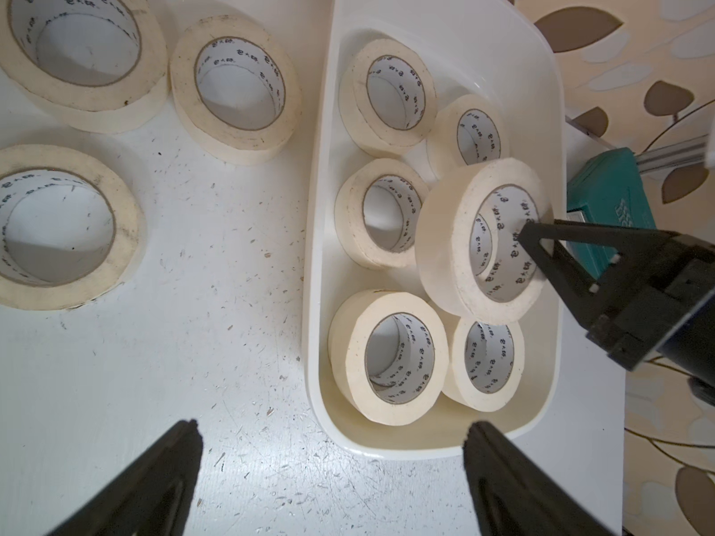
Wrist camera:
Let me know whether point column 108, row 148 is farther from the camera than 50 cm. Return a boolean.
False
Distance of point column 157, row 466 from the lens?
6.9 cm.
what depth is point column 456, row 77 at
42.7 cm.
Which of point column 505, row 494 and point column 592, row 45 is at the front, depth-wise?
Point column 505, row 494.
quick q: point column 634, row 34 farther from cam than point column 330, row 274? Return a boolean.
True
